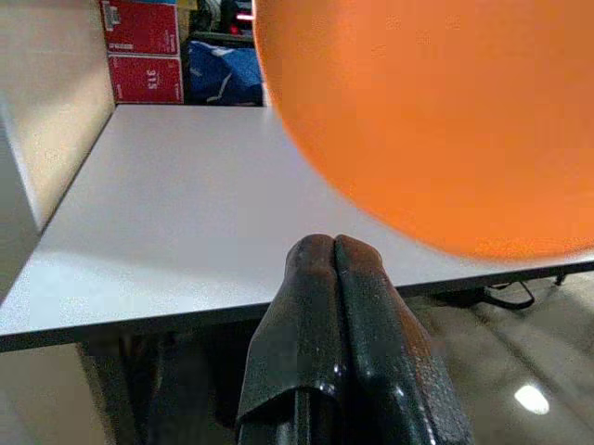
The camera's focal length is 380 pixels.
measured depth of the blue bag: 89 cm
point (x=225, y=321) ↔ point (x=423, y=102) distance: 22 cm
depth excess of point (x=230, y=109) over point (x=373, y=280): 79 cm
